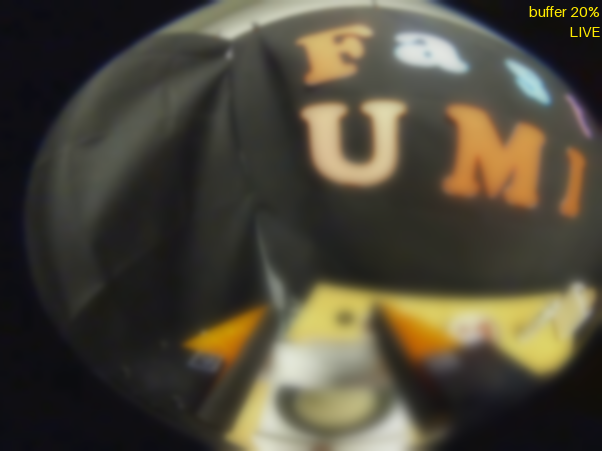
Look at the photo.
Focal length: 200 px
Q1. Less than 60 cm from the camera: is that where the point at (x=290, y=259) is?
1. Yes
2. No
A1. 2

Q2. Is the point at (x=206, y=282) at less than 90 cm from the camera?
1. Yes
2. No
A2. 1

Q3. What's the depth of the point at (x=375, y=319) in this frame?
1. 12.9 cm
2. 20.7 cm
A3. 1

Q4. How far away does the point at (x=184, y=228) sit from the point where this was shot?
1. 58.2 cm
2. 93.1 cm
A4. 1

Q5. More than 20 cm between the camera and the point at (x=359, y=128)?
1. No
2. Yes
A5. 2

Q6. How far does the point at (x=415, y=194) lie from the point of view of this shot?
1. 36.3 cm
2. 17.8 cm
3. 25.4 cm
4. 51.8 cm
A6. 4

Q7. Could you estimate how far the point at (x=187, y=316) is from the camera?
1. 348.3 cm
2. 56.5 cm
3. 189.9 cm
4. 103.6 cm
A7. 2

